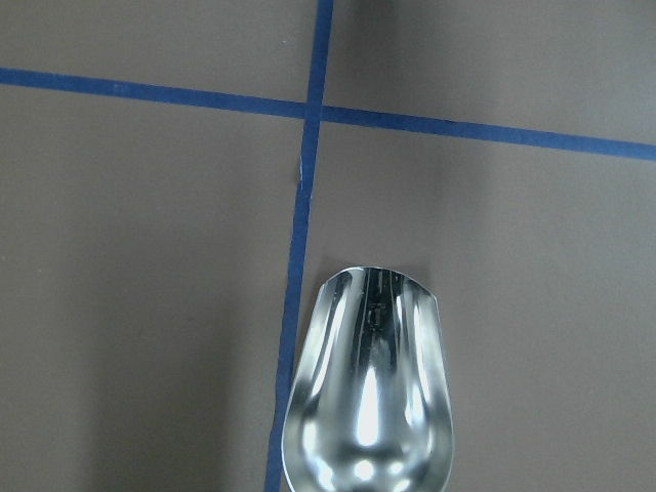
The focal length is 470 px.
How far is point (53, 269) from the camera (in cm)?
29.8
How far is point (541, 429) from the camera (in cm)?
31.8
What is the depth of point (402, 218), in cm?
31.0
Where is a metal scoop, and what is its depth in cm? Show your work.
Pixel: (367, 429)
Edges: (294, 379), (445, 379)
Apparent size = 445 - 294 = 151 px
Actual size ≈ 9.5 cm
Depth = focal length · actual size / apparent size = 470 · 9.5 / 151 = 29.6 cm
